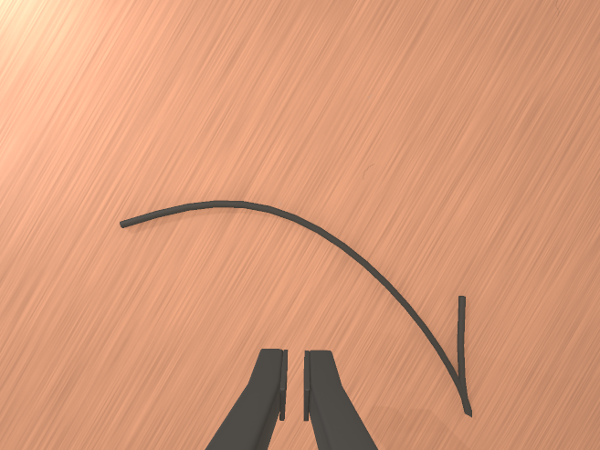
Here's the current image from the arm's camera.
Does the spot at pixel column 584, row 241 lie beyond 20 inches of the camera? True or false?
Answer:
False
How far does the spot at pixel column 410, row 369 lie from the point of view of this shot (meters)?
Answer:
0.178 meters
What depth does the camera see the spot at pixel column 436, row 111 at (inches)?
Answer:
6.7 inches
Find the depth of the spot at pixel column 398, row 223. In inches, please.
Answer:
6.8 inches
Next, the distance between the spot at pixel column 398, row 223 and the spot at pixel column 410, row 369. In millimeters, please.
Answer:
77 millimeters
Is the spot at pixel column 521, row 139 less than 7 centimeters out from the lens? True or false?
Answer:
False
